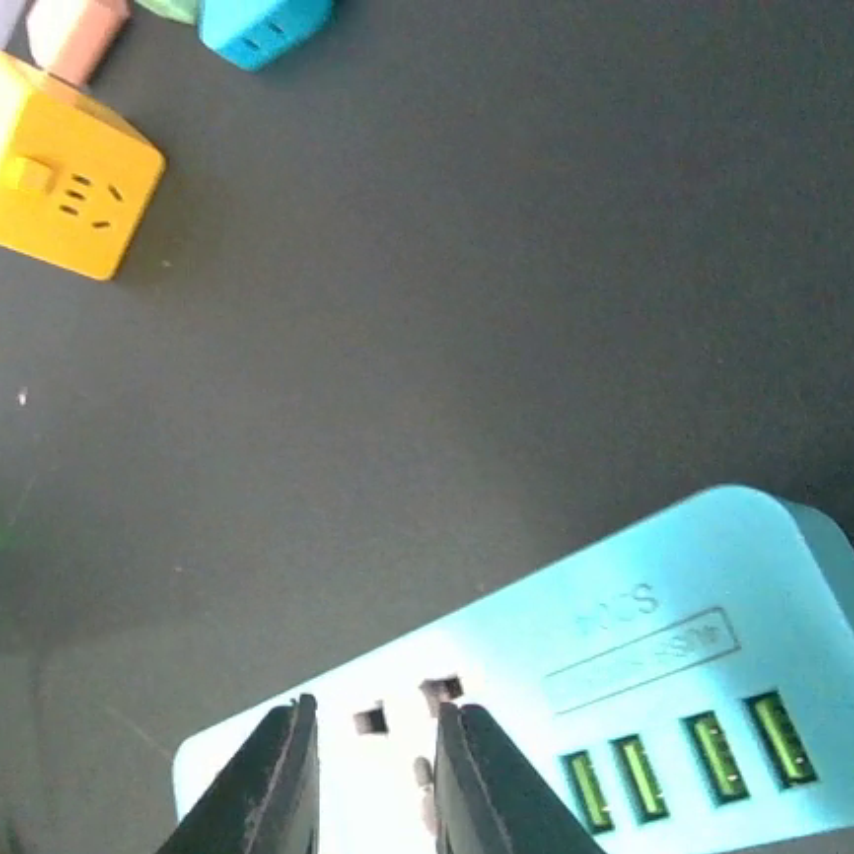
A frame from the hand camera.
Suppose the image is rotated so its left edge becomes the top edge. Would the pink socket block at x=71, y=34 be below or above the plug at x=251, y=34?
above

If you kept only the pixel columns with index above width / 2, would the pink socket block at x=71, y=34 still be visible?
no

